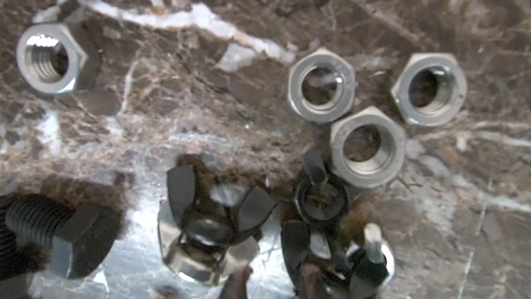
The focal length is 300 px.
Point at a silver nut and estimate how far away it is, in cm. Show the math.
Pixel: (434, 68)
Edges: (391, 89), (467, 89)
Apparent size = 467 − 391 = 76 px
Real size ≈ 2.3 cm
Distance from the camera = focal length × real size / apparent size = 300 × 2.3 / 76 = 9.1 cm
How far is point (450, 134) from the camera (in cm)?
10.6
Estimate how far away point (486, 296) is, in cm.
11.6
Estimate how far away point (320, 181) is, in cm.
10.3
